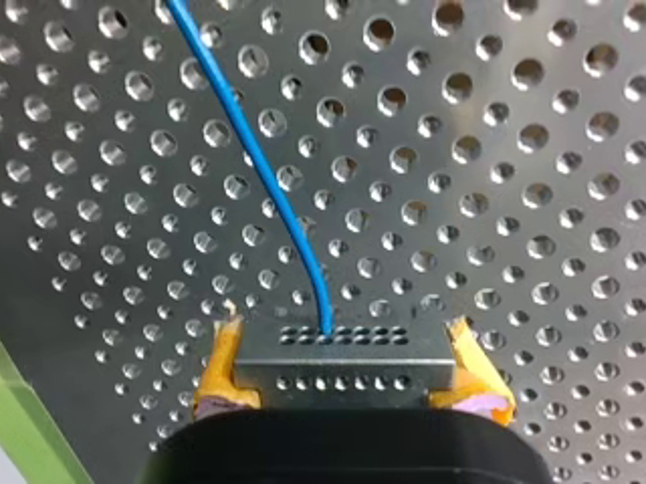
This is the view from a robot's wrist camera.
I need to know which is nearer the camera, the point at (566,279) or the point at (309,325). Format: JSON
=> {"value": "point at (309,325)"}
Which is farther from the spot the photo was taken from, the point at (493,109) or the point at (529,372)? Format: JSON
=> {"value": "point at (529,372)"}
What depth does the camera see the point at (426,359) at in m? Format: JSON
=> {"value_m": 0.110}
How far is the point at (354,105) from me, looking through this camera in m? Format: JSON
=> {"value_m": 0.193}
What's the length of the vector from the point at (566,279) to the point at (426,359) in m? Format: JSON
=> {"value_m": 0.124}
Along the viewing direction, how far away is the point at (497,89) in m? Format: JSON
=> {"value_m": 0.183}
